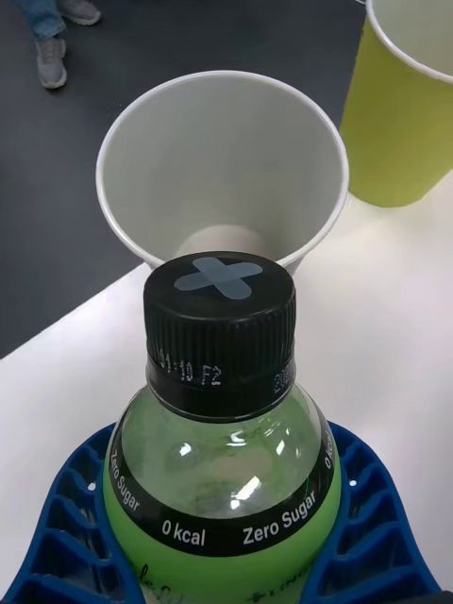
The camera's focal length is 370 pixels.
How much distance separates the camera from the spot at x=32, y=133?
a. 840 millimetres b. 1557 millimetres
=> b
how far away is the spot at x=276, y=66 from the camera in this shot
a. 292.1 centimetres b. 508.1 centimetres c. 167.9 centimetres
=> c
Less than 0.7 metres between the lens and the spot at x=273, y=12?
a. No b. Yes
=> a
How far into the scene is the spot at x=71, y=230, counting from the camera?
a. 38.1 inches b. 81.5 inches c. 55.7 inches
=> c
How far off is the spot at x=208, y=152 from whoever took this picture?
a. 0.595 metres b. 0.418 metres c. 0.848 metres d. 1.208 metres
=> b
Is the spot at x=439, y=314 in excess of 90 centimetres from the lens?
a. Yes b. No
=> b
